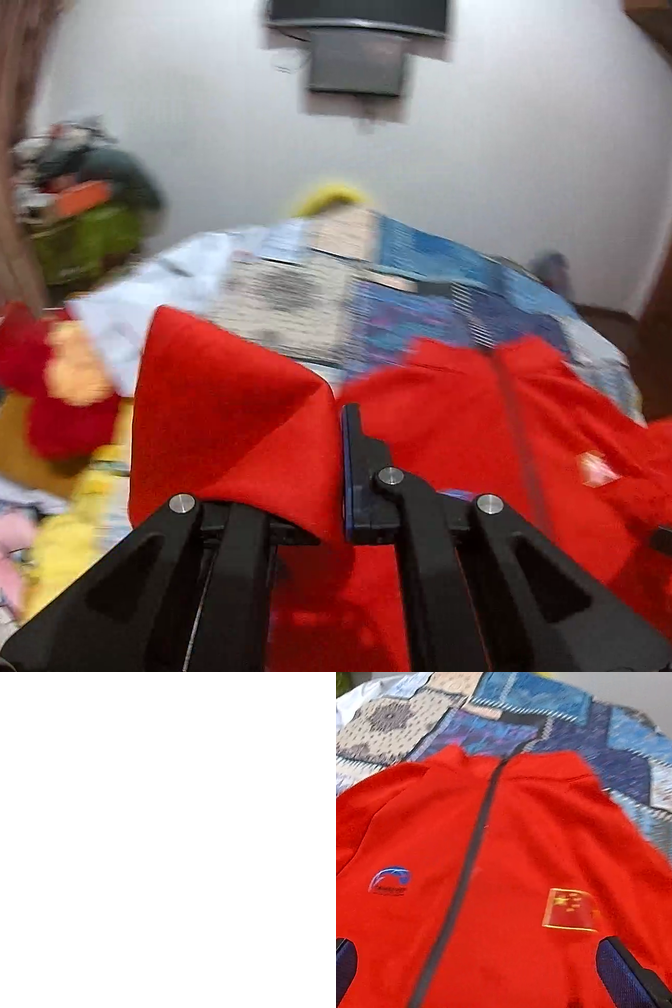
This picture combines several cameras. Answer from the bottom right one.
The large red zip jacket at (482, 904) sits 252 mm from the camera.
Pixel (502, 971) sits 211 mm from the camera.
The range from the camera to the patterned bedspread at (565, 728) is 539 mm.
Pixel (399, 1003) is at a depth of 193 mm.
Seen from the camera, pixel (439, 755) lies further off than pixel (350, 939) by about 142 mm.
